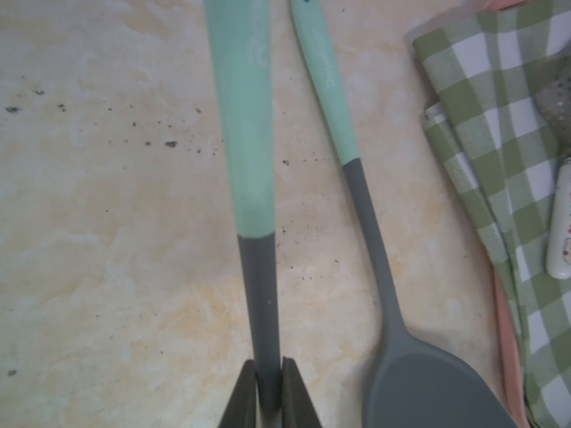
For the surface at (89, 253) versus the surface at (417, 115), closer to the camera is the surface at (89, 253).
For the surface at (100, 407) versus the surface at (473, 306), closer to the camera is the surface at (100, 407).
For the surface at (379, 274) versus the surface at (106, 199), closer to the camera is the surface at (106, 199).
